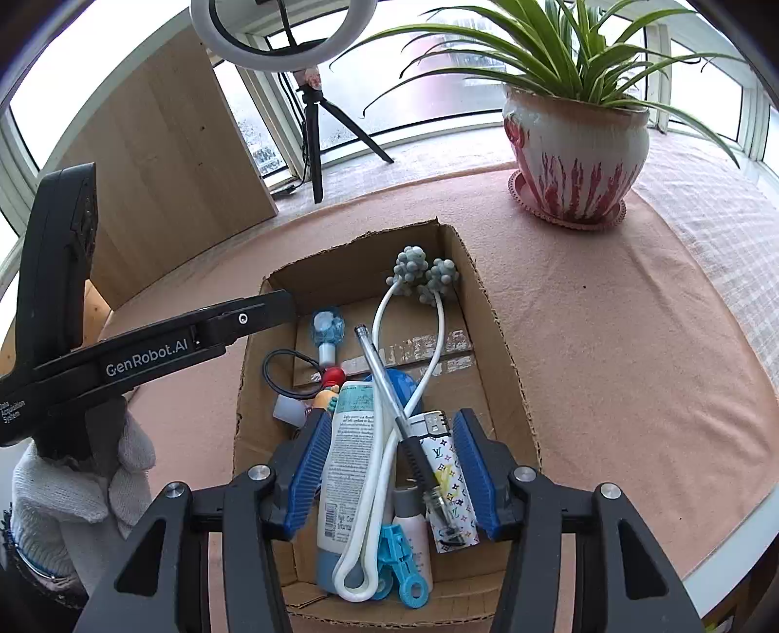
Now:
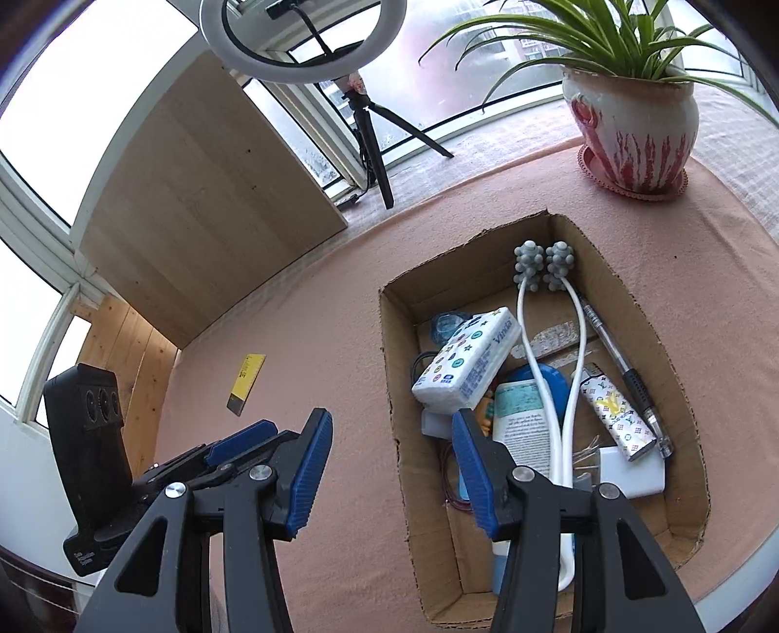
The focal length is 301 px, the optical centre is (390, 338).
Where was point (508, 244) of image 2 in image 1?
[396, 249]
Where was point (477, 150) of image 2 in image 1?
[418, 159]
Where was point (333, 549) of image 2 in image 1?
hidden
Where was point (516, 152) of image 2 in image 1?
[453, 166]
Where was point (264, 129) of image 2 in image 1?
[220, 109]
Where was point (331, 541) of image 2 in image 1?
hidden
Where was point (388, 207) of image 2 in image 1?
[316, 202]
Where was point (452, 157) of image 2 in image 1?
[391, 163]
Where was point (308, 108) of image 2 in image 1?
[268, 96]
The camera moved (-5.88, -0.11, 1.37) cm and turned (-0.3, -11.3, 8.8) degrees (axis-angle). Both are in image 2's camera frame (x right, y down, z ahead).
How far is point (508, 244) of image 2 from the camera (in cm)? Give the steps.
Same point in image 1: (396, 249)
Lens distortion: too large to triangulate
Estimated depth ≈ 22.5 cm
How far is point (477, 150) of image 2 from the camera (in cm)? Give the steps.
Same point in image 1: (418, 159)
Lens distortion: too large to triangulate
Estimated depth ≈ 40.6 cm
